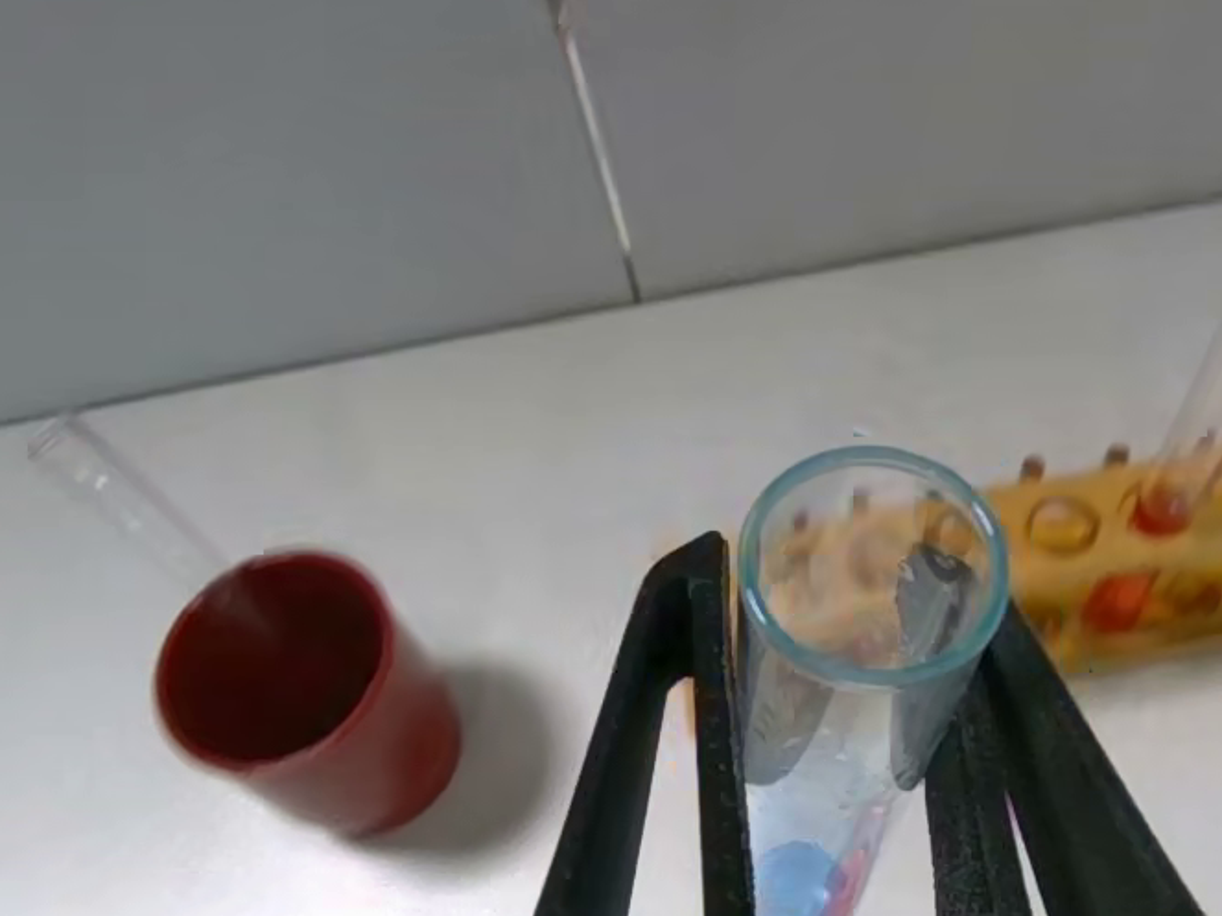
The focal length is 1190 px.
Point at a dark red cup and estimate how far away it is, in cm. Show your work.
Location: (305, 704)
Endpoints: (180, 612), (456, 760)
Span in the image = √((456 − 180)² + (760 − 612)²) = 313 px
Real span ≈ 11.1 cm
Depth = focal length × real span ÷ span in the image = 1190 × 11.1 ÷ 313 = 42.2 cm
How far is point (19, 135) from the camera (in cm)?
44.0
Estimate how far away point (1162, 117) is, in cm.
50.0
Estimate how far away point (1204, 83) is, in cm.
48.7
